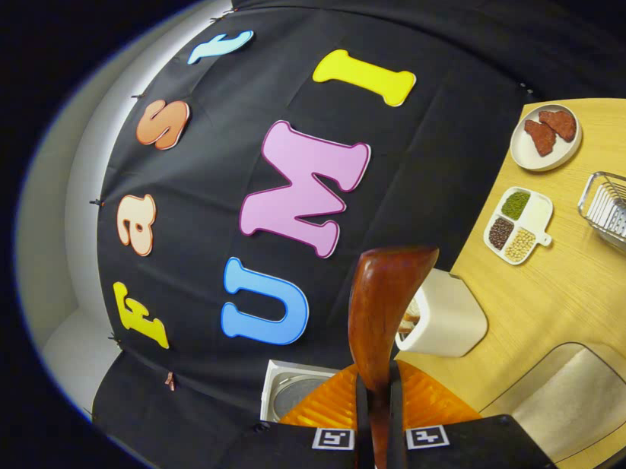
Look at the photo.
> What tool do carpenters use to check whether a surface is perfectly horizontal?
A spirit level.
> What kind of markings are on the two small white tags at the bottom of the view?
They have black-and-white blocky square patterns, like the printed markers a camera can track.
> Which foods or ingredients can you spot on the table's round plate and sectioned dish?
Two brown meat-like pieces, something green, dark bits and pale yellowish bits.
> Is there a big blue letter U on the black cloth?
Yes, a large blue U is attached to the black cloth.
> What's the depth to the point at (382,302)?
~88 millimetres
> What is the depth value of the small divided dish at (518,226)?
~340 millimetres
